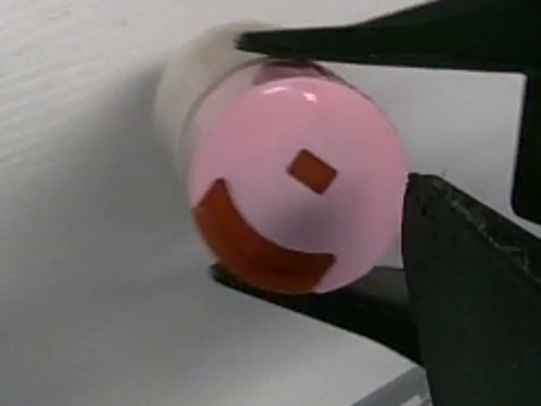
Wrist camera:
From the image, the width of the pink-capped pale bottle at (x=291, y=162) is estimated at 4.3 cm.
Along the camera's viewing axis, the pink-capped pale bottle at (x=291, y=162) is 17.6 cm out.
